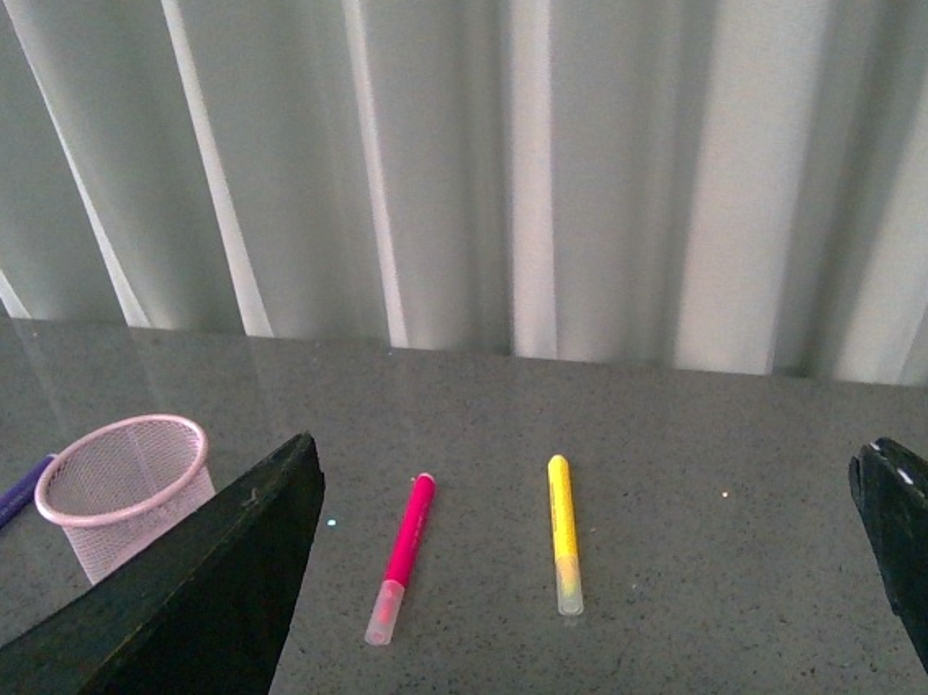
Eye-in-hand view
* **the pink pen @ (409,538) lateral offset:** left: 8.7 cm
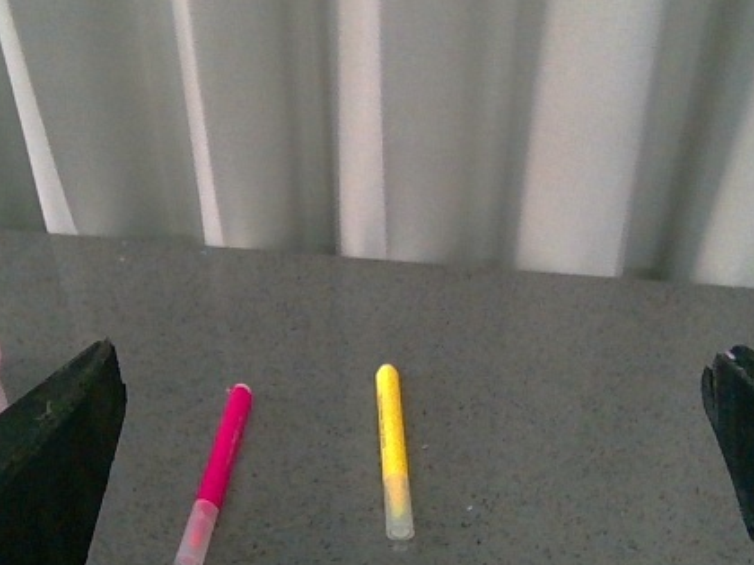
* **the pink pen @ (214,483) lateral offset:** left: 8.7 cm
